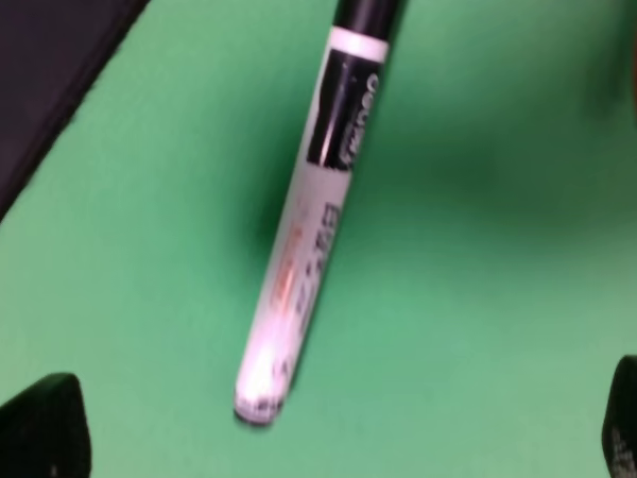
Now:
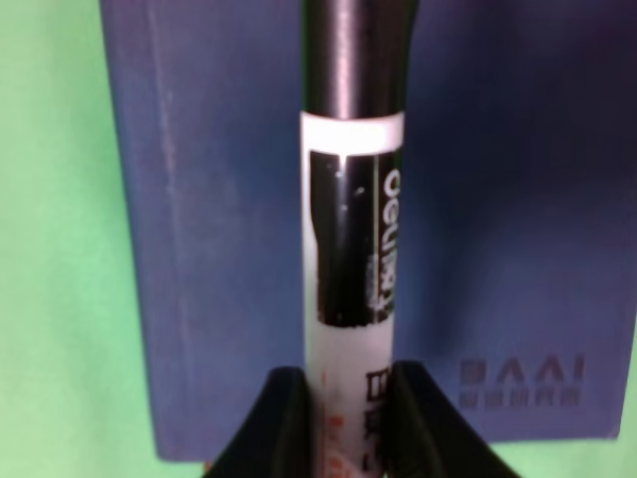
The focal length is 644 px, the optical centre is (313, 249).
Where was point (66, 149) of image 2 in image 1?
out of view
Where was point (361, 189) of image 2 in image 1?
moved
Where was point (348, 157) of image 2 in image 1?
moved
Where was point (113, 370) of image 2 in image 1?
out of view
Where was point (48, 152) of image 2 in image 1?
out of view
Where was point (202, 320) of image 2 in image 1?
out of view
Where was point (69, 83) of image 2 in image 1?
out of view
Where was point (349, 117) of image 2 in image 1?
moved
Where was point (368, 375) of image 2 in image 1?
moved
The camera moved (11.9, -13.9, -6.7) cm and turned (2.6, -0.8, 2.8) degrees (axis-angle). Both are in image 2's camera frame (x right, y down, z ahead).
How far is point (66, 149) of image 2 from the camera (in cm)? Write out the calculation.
Same point in image 1: out of view, so can't triangulate
Depth by eye ~ 19.9 cm
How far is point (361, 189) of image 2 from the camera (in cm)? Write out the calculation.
Same point in image 1: it moved, so can't triangulate
Depth by eye ~ 9.4 cm
